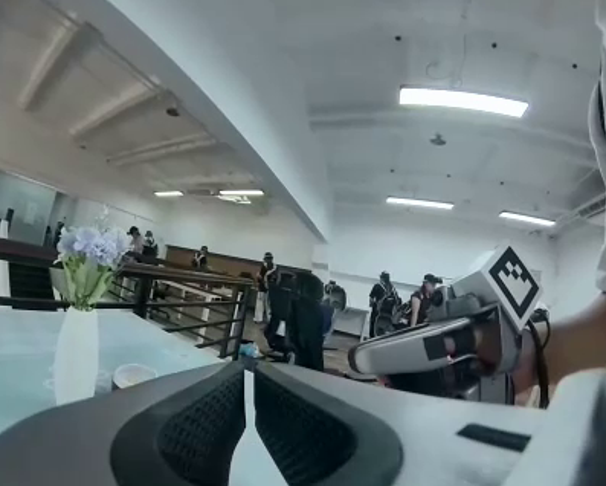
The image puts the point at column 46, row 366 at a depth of 0.29 m.
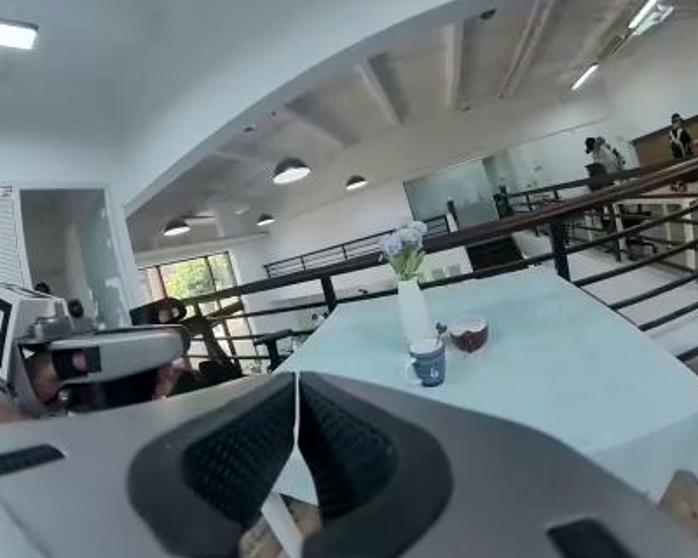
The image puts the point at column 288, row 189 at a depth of 6.37 m.
